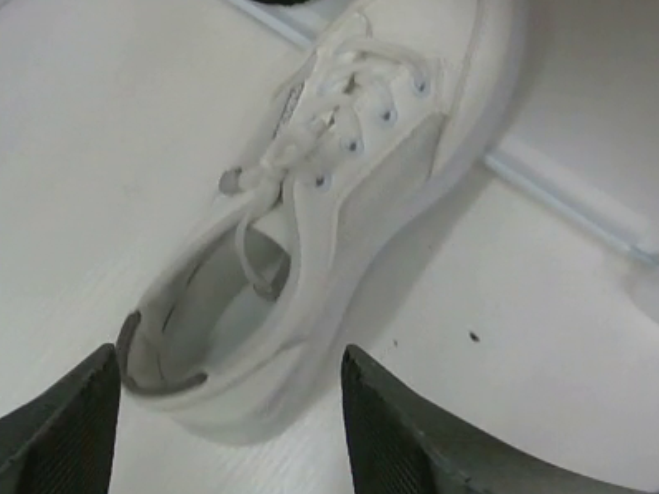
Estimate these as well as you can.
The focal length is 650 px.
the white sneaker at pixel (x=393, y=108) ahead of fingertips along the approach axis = 11.9 cm.
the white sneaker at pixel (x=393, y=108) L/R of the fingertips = Right.
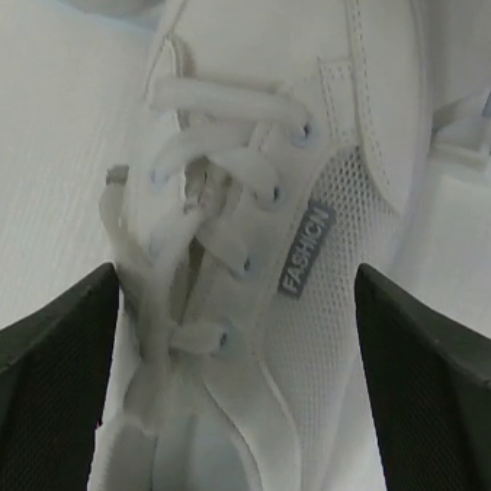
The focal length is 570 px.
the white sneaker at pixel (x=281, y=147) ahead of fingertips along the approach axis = 2.6 cm.
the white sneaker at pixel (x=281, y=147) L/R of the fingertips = Right.
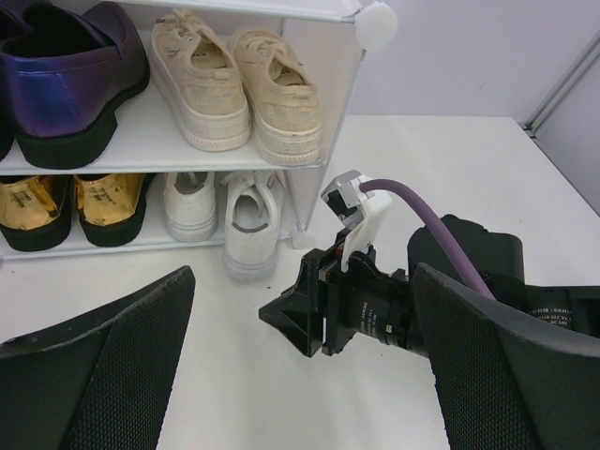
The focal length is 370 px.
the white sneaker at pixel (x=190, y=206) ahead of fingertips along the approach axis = 23.2 cm.
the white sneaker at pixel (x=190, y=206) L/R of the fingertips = Left.
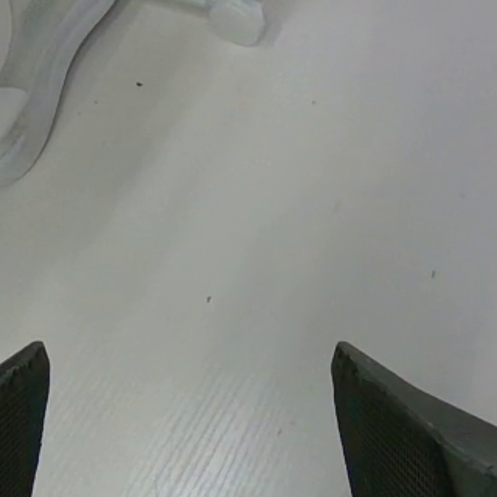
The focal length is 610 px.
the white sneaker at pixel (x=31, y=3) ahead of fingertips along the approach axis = 29.8 cm.
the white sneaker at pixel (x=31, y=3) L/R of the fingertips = Left.
